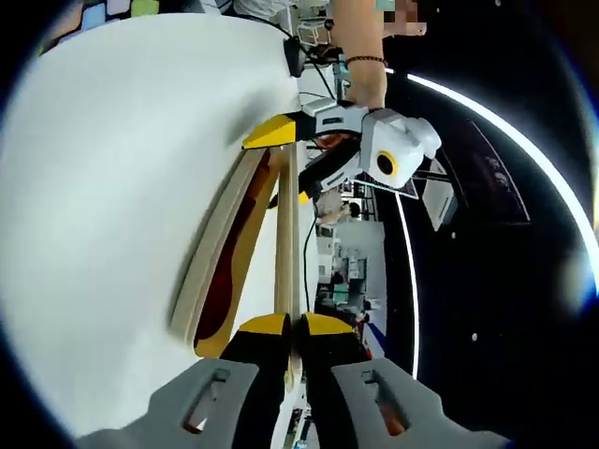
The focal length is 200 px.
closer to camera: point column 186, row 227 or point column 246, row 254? Point column 186, row 227
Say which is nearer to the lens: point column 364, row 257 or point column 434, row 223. Point column 434, row 223
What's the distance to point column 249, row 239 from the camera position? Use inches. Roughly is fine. 7 in
